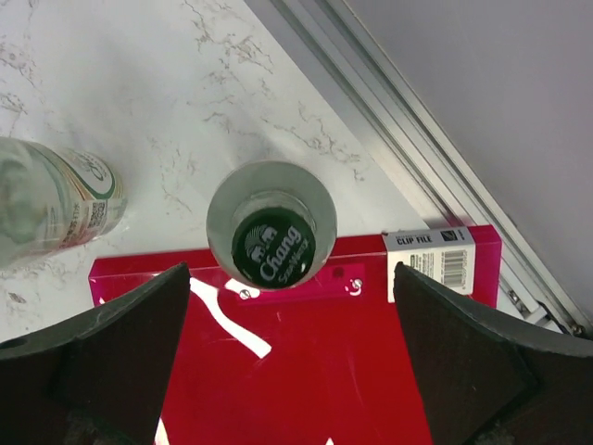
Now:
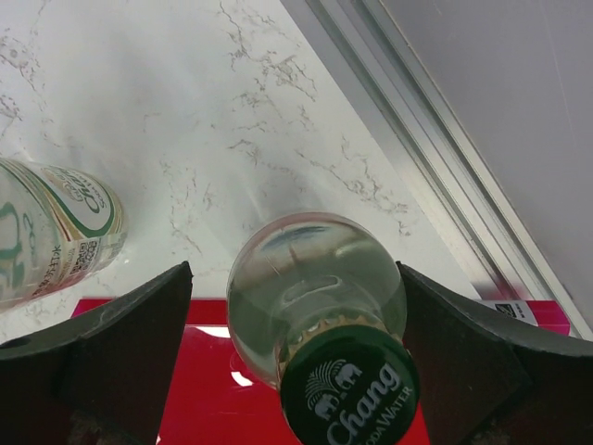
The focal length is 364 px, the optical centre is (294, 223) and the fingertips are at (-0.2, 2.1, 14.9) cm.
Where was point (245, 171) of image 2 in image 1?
[219, 139]
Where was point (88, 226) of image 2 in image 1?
[96, 190]
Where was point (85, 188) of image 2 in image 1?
[90, 162]
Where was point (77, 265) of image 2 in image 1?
[92, 221]
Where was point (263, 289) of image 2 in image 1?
[227, 201]
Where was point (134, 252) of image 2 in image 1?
[135, 216]
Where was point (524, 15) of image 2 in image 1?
out of view
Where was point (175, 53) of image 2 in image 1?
[149, 43]
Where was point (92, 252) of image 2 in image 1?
[102, 211]
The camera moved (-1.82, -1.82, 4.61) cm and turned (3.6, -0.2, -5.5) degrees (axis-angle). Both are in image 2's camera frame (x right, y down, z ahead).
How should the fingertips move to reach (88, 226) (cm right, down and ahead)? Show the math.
Same point in image 1: (96, 190)
Lens distortion: small
With the camera's turn undone = (96, 190) rotated by (-3.6, 0.2, 5.5) degrees = (102, 194)
Shift in y = 194 - 226 = -32 px
Pixels from centre = 194 - 223 = -29 px
Depth = (focal length * move down - pixels from centre * move ahead) / shift = (364 * (-1.82) - (-29) * 4.61) / (-32) = (-662.48 - (-133.69)) / (-32) = -528.79 / (-32) = 16.5 cm
Right of the camera ~ -9.5 cm
Down from the camera ~ 0.1 cm
Offset = (right, down, depth) - fingertips = (-9.5, 0.1, 16.5) - (-0.2, 2.1, 14.9) = (-9.3, -2.0, 1.6) cm
Is that point where the fingertips would close? no
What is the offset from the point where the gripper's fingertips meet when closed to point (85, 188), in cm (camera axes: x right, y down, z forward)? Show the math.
Same point in image 1: (90, 162)
Lens distortion: small
With the camera's turn undone = (90, 162) rotated by (-3.6, 0.2, 5.5) degrees = (99, 166)
Shift in y = 166 - 188 = -22 px
Pixels from centre = 166 - 223 = -57 px
Depth = (focal length * move down - pixels from centre * move ahead) / shift = (364 * (-1.82) - (-57) * 4.61) / (-22) = (-662.48 - (-262.77)) / (-22) = -399.71 / (-22) = 18.2 cm
Right of the camera = (x - centre x) * depth / focal length = (85 - 294) * 18.2 / 364 = -10.4 cm
Down from the camera = (y - centre y) * depth / focal length = (188 - 223) * 18.2 / 364 = -1.8 cm
Offset = (right, down, depth) - fingertips = (-10.4, -1.8, 18.2) - (-0.2, 2.1, 14.9) = (-10.2, -3.9, 3.3) cm
Is that point where the fingertips would close? no
